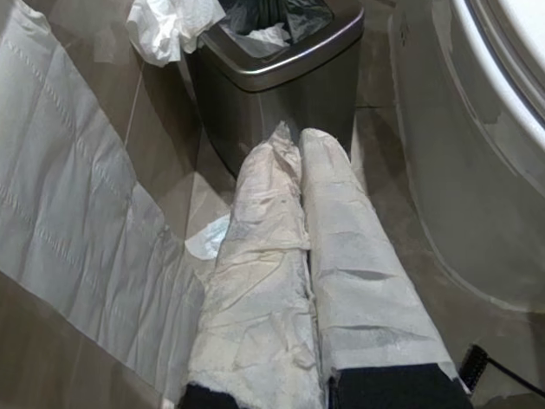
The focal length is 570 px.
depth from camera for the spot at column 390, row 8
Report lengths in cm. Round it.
103 cm

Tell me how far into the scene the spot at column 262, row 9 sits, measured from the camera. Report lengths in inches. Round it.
31 in

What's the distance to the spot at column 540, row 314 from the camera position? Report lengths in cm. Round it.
72 cm

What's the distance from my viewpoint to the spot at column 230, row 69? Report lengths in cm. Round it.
60 cm

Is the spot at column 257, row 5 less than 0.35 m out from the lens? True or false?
false

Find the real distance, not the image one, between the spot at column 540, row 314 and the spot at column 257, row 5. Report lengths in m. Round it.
0.54 m

